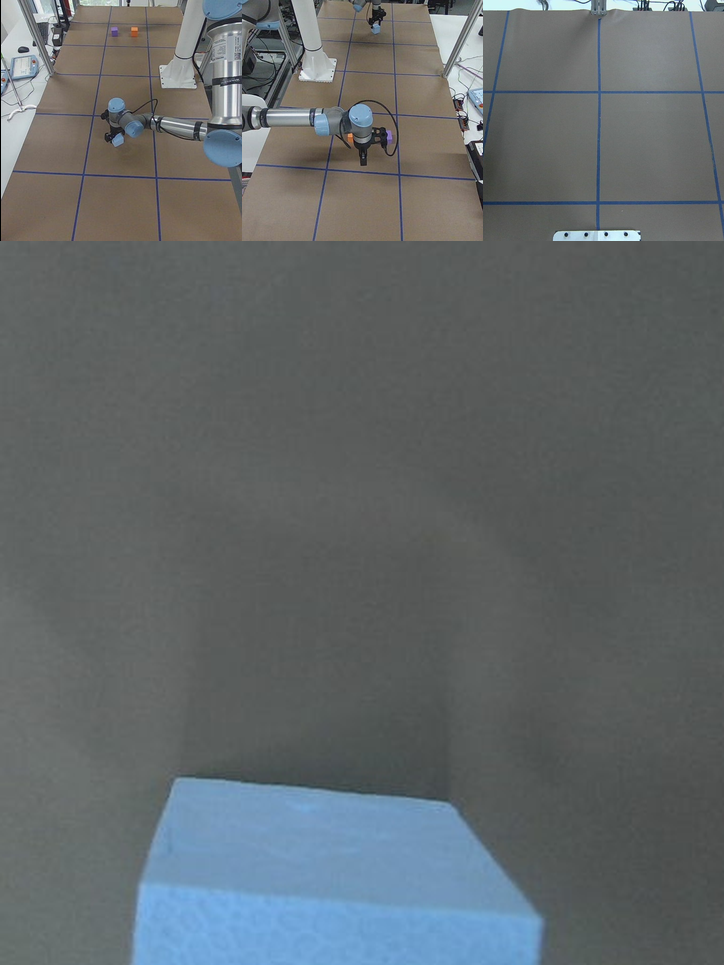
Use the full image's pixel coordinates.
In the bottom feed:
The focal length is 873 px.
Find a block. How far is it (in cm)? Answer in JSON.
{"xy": [328, 907], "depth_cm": 12.7}
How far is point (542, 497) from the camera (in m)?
0.194
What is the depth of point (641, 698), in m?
0.193
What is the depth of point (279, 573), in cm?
19.5
